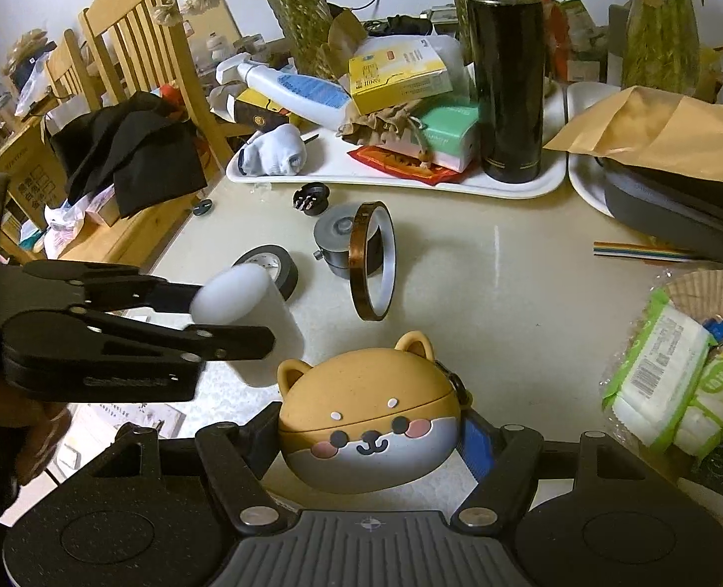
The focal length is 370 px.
**Next: the spot at pixel (73, 354) or the spot at pixel (211, 209), which is closer to the camera?**
That's the spot at pixel (73, 354).

**Next: the spot at pixel (121, 510) or the spot at pixel (237, 100), which is closer to the camera?**
That's the spot at pixel (121, 510).

**Next: the spot at pixel (269, 581) or the spot at pixel (459, 499), which is closer to the camera?**
That's the spot at pixel (269, 581).

**Depth reading at the spot at pixel (156, 205)?**
It's 0.616 m away.

**Compute the norm of the vector from the spot at pixel (121, 510) to the spot at pixel (73, 354).**
I get 0.084 m.

